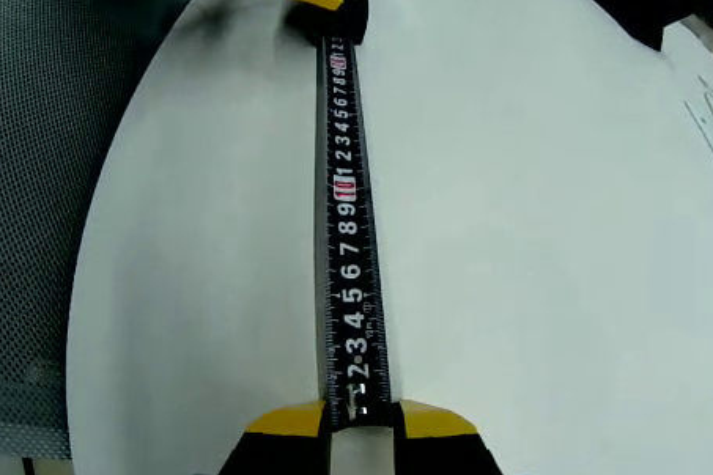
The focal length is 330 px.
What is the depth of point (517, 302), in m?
0.140
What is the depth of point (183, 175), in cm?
16.7
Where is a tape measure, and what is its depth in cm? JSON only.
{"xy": [350, 304], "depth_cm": 12.8}
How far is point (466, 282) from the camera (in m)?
0.144
